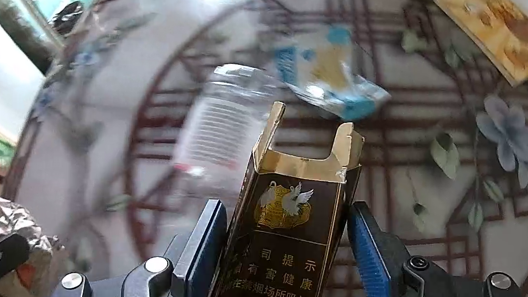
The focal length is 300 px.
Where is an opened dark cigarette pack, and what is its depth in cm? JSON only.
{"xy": [286, 235], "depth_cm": 10.6}
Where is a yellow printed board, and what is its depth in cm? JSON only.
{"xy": [503, 32], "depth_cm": 27.9}
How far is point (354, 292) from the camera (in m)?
0.18
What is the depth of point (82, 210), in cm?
23.9
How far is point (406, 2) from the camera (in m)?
0.33
